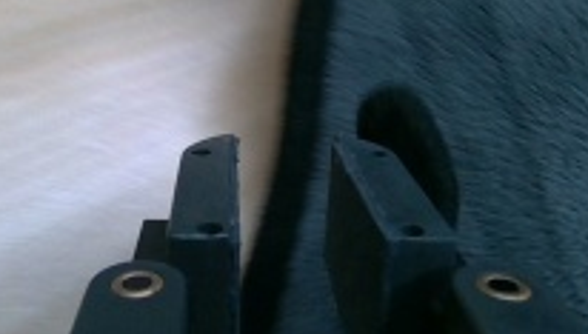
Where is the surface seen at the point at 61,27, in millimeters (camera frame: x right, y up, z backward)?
(-60, 36, -153)

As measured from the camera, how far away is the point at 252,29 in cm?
18.1

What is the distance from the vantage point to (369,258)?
82mm

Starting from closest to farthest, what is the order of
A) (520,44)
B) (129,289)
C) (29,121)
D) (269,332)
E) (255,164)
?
(129,289)
(269,332)
(29,121)
(255,164)
(520,44)

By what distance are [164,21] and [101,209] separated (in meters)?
0.062

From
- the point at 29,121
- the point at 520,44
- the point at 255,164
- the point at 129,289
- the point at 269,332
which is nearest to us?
the point at 129,289

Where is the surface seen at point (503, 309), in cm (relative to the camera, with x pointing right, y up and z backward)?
(2.2, -1.5, -6.9)

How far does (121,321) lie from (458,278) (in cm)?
3.9

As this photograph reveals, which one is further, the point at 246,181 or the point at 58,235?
the point at 246,181

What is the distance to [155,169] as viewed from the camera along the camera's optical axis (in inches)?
5.63

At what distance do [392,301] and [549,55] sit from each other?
13.2 centimetres

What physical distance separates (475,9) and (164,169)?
0.101 metres

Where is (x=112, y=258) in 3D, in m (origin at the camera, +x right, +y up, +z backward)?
(-0.038, -0.019, -0.128)

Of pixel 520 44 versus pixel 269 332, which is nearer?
pixel 269 332

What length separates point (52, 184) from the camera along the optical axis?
0.130 meters

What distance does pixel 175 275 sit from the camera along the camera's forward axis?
0.234 feet

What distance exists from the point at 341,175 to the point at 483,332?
0.118 feet

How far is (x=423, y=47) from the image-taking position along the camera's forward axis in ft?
0.565

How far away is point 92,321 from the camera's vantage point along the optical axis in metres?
0.063

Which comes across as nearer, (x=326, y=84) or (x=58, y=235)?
(x=58, y=235)

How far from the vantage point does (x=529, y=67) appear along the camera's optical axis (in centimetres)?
18.2

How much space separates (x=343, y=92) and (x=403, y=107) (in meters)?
0.015

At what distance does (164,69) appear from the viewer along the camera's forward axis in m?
0.160
